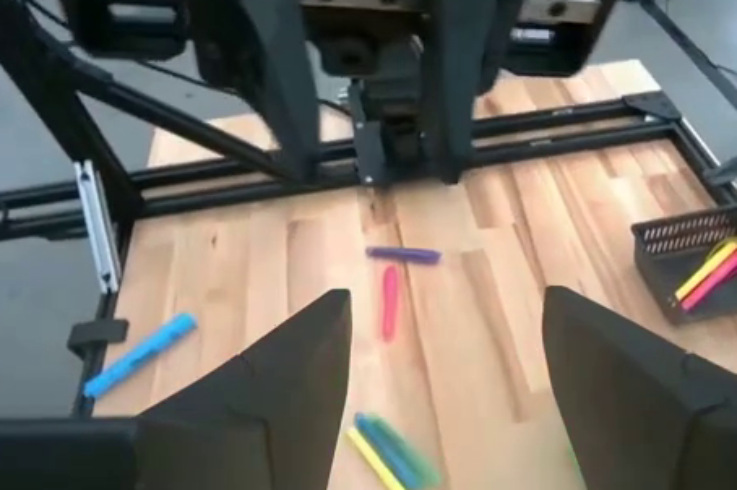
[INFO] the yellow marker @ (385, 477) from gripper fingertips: 40.8 cm
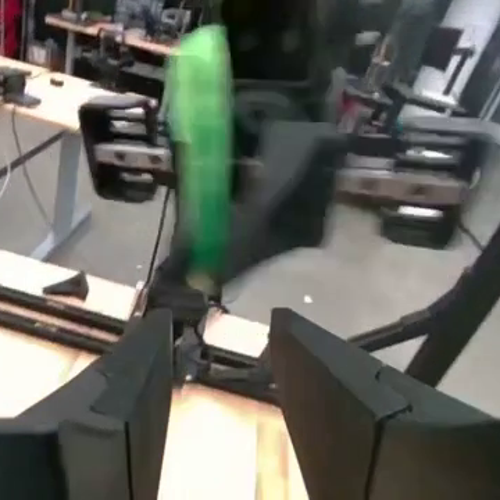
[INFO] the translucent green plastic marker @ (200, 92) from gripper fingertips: 6.8 cm
